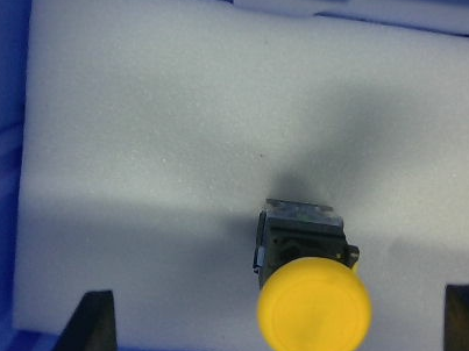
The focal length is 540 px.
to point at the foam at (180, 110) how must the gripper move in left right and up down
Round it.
4 cm left, 5 cm up
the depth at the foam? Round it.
approximately 25 cm
